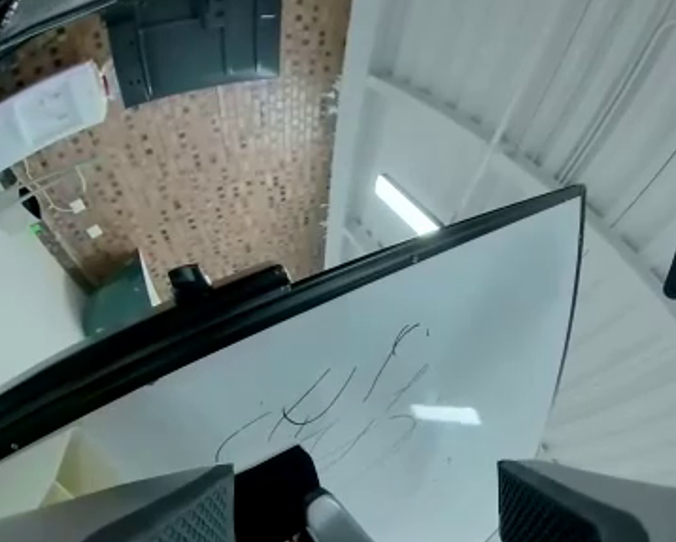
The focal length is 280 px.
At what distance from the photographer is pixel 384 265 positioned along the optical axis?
0.760 feet

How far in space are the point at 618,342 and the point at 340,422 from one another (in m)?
2.022

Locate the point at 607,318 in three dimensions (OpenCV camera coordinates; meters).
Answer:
(1.658, 0.230, 1.294)

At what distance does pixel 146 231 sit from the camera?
2.132m

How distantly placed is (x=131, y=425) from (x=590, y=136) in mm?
1987

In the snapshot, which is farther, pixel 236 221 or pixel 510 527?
pixel 236 221

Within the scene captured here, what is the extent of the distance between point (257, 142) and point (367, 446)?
7.977 ft

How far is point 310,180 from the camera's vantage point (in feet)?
9.309

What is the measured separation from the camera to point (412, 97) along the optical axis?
197.5cm

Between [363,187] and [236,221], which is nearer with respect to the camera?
[236,221]

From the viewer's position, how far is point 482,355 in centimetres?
33.7

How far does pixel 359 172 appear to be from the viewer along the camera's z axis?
302.8cm

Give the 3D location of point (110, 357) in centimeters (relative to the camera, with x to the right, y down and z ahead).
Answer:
(-13.2, 4.4, 13.8)

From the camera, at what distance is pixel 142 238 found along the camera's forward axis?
7.033 ft

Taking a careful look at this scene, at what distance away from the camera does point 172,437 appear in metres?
0.169

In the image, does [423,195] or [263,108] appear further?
[423,195]

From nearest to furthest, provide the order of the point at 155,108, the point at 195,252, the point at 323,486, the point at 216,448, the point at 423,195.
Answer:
the point at 216,448 < the point at 323,486 < the point at 155,108 < the point at 423,195 < the point at 195,252

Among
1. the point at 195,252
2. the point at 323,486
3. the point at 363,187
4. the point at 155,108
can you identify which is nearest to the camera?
the point at 323,486

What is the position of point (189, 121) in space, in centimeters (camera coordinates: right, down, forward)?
(-102.7, -104.9, 183.3)

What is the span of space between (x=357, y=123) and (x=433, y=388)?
275.0 cm

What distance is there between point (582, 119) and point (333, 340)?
1852 mm

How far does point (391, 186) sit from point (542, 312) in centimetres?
191.6

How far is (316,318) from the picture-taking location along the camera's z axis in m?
0.210
